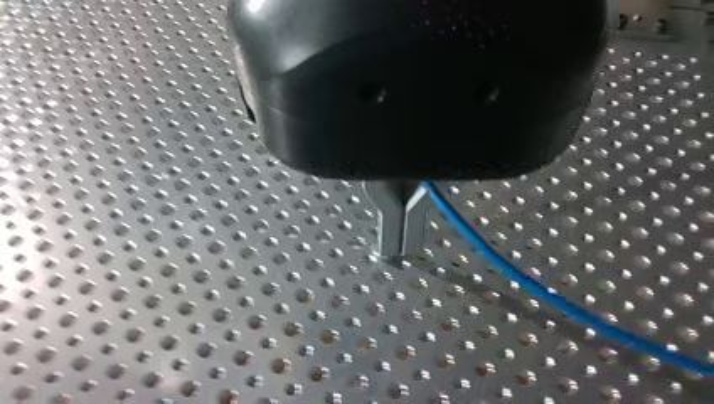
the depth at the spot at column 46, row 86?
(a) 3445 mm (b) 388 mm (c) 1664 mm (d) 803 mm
b
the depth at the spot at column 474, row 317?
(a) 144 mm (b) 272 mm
b
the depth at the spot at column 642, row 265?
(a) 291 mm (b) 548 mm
a
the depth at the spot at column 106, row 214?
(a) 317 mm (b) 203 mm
a
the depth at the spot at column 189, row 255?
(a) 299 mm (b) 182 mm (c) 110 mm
a
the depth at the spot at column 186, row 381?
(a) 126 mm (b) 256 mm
b
